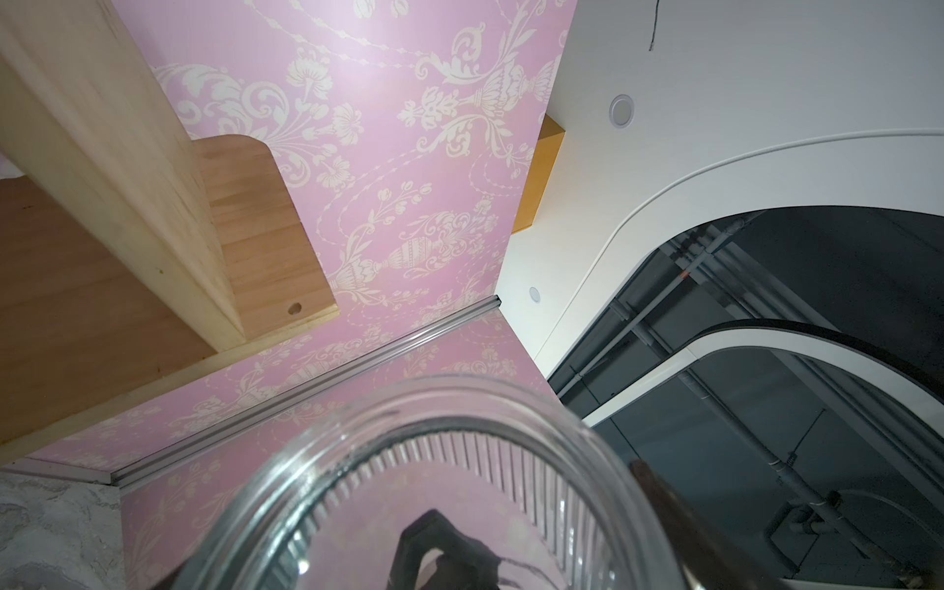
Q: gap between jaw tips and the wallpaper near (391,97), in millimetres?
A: 448
